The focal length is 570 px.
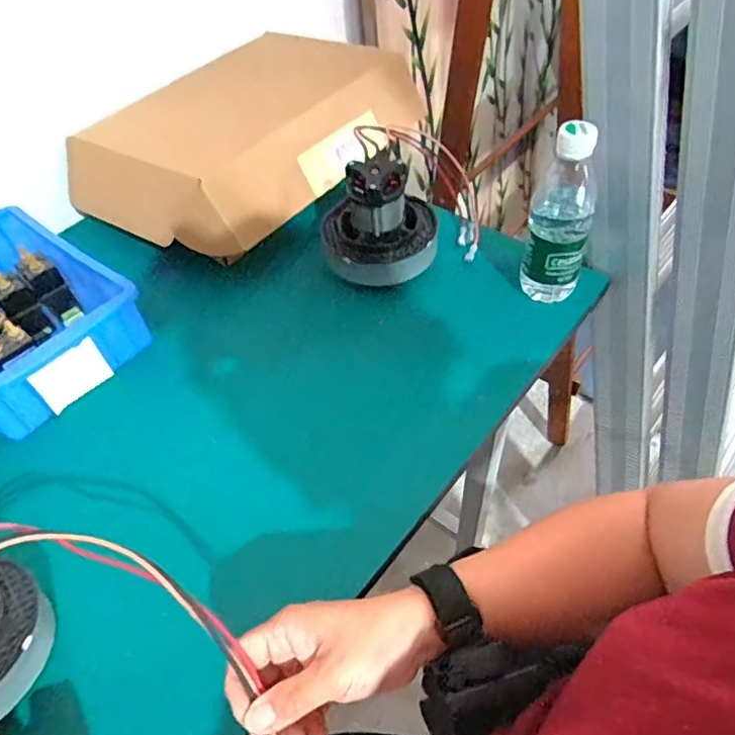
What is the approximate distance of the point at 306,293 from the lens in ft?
2.02

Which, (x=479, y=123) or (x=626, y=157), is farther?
(x=479, y=123)

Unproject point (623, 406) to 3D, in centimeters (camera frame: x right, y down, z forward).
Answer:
(35.1, 5.5, 76.4)

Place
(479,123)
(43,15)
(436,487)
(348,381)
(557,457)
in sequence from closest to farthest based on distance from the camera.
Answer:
1. (436,487)
2. (348,381)
3. (43,15)
4. (557,457)
5. (479,123)

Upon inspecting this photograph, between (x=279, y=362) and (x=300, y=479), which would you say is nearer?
(x=300, y=479)

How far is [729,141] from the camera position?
40.72 inches

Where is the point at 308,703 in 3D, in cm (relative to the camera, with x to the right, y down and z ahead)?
(-3.2, 18.3, 30.5)

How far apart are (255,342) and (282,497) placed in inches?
6.88

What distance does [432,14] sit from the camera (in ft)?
3.62

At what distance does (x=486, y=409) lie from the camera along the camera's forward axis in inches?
21.75

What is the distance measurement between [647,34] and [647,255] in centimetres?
22.0

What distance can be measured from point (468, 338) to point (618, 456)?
37.5 cm

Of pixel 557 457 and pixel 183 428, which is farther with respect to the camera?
pixel 557 457

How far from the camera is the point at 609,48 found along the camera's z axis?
0.49m

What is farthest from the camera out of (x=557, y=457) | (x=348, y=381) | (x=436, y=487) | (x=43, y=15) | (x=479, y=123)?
(x=479, y=123)

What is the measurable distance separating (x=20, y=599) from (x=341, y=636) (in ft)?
0.79

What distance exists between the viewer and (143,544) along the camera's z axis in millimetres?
461

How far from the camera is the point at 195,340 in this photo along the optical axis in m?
0.60

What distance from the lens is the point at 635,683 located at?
0.812ft

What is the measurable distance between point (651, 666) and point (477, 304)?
0.42 metres

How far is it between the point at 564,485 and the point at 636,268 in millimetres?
797

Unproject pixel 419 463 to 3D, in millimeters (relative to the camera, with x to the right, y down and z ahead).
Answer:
(48, 89, 523)

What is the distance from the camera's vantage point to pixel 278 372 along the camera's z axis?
0.58 metres
